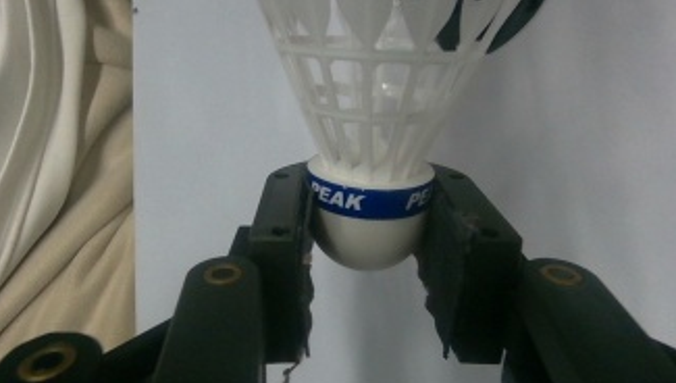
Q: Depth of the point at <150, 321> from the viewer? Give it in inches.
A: 6.4 in
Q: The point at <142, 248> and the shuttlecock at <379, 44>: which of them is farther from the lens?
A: the point at <142, 248>
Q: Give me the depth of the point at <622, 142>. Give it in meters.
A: 0.177 m
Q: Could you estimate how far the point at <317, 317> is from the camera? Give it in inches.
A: 6.5 in
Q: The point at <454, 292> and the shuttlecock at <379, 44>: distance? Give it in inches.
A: 1.5 in
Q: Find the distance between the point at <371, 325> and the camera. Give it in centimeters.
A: 16.6 cm
